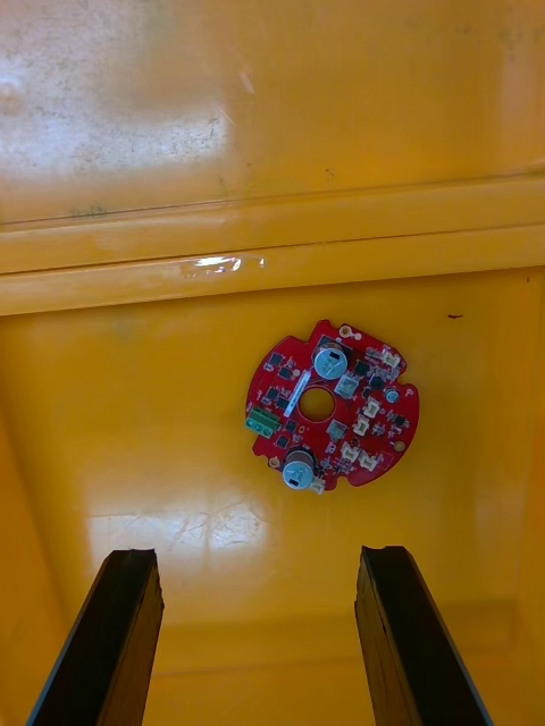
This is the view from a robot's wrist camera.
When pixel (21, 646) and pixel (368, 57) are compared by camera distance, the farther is pixel (21, 646).
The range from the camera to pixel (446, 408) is 251 millimeters.
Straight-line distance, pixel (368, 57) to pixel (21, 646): 368 millimeters.
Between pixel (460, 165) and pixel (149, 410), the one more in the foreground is pixel (460, 165).
